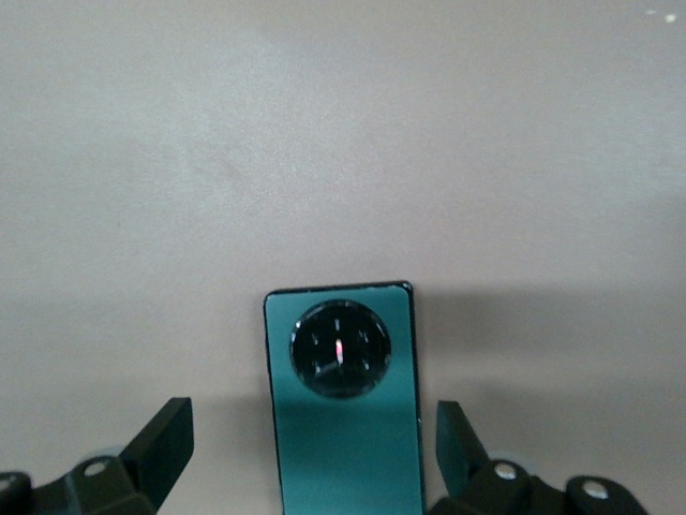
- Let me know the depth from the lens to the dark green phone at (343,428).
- Around 7.9in
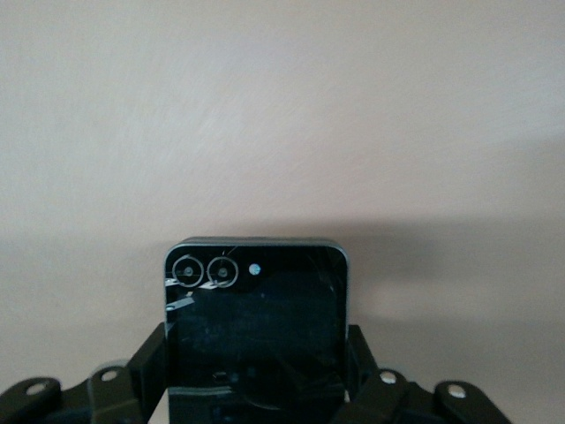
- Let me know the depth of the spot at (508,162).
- Around 6.5in
